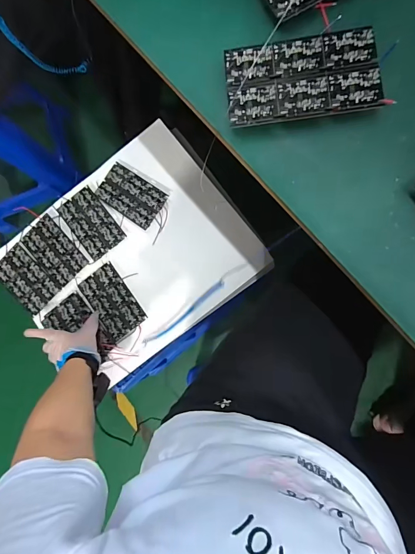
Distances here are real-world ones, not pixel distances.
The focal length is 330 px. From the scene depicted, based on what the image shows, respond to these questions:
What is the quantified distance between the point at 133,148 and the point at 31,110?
0.387m

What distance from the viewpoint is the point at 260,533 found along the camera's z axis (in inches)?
8.62

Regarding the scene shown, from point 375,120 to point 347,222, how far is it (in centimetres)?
11.0

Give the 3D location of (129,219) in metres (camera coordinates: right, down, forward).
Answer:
(-0.173, -0.128, 0.733)

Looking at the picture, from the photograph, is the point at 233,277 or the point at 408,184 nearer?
the point at 408,184

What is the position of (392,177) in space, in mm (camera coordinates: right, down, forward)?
(188, -101, 337)

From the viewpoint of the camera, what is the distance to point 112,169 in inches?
29.44

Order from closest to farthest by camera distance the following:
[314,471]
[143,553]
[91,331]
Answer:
[143,553] → [314,471] → [91,331]

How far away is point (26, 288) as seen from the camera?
752mm

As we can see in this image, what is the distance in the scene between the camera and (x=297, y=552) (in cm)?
21.6

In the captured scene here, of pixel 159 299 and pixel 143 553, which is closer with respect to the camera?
pixel 143 553

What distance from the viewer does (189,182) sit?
28.53 inches

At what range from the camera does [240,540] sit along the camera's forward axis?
212 millimetres

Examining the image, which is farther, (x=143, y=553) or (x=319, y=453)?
(x=319, y=453)

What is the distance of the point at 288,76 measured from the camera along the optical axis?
346mm

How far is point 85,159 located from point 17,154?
216 mm

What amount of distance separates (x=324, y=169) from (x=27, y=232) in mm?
676

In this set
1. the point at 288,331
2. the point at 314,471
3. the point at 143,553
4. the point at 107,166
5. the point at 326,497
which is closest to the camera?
the point at 143,553

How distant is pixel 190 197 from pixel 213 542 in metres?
0.623

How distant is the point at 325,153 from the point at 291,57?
105 mm

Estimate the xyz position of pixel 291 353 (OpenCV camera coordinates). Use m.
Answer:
(0.129, 0.117, 0.512)

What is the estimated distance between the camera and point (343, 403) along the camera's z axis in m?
0.497

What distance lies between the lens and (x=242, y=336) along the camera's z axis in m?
0.536
